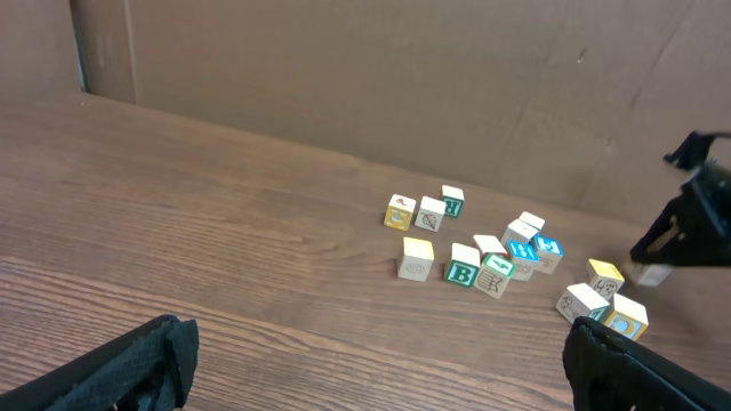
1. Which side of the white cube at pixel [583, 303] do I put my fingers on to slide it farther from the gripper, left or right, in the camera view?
left
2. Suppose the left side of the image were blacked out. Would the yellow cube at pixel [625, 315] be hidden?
no
